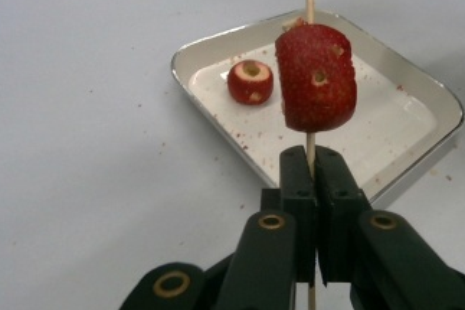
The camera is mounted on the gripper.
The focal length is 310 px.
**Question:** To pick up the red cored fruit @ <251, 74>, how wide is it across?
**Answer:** 2.7 cm

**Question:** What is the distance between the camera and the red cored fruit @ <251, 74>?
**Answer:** It's about 19.8 cm away.

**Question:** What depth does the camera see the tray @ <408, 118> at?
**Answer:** About 21.3 cm.

